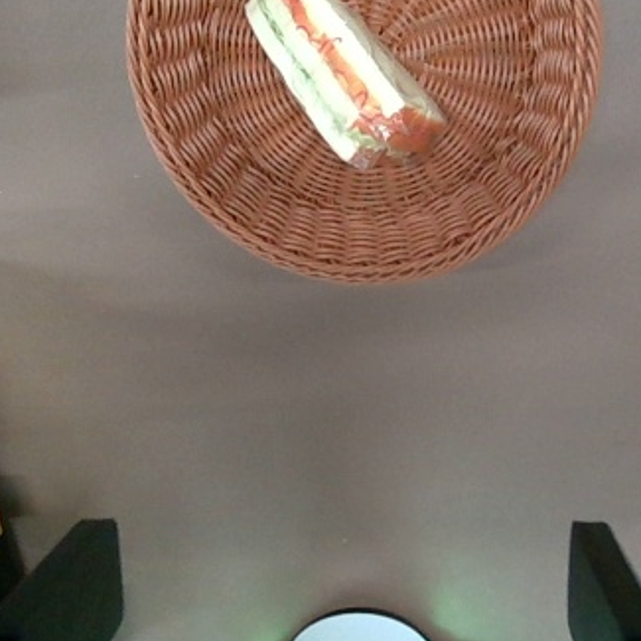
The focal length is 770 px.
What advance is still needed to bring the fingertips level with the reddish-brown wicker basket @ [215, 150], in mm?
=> 378 mm
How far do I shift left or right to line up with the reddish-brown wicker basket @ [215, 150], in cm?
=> Left: 11.7 cm
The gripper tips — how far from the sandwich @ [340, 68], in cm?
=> 31.8 cm
